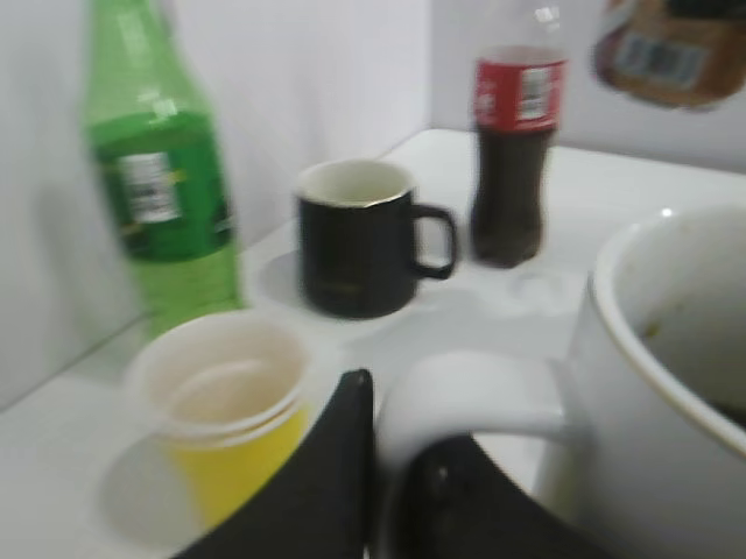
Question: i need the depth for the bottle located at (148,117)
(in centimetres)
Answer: 25.1 centimetres

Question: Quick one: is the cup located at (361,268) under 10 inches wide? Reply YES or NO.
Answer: YES

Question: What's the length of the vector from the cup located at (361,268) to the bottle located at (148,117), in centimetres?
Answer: 16.4 centimetres

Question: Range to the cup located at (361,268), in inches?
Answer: 14.6 inches

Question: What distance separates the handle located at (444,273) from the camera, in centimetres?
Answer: 38.9 centimetres

